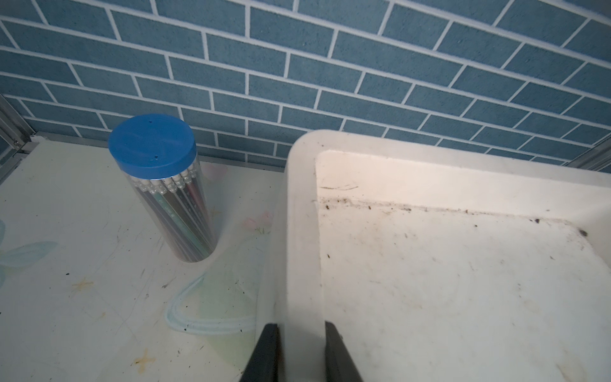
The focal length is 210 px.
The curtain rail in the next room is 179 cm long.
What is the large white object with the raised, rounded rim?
It is a white plastic bin or tray with some dark specks inside.
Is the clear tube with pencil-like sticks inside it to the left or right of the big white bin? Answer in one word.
Left
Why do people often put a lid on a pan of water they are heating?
A lid keeps the heat and steam in, so the water boils sooner.
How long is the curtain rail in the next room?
179 cm
The blue-lidded pencil tube located at x=165, y=185 — how much sideways and how much up or down to line up? Give it in mm. Roughly is fine.
left by 122 / up by 14
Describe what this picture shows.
A gripper is at the rim of a white bin on a marked white surface, with a blue-capped tube of thin sticks nearby and a blue brick-patterned wall behind.
